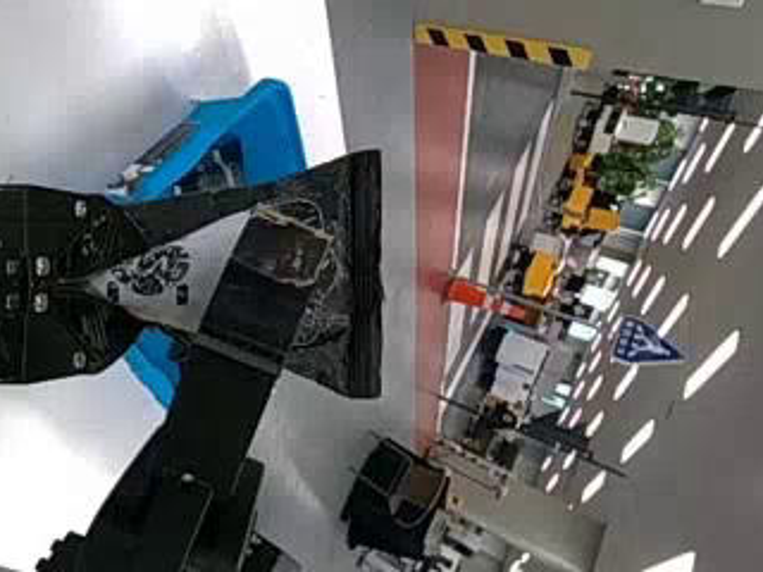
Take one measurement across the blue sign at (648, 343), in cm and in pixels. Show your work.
Real size ≈ 31.0 cm
Opposite edges: (648, 325), (648, 363)
Apparent size = 363 - 325 = 38 px
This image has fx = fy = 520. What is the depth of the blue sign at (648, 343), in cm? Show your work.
Distance = focal length * real size / apparent size = 520 * 31.0 / 38 = 424.2 cm
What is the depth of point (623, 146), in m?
8.623
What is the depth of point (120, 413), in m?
0.492
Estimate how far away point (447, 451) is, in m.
7.067
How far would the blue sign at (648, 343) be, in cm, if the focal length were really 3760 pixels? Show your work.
Distance = focal length * real size / apparent size = 3760 * 31.0 / 38 = 3067.4 cm
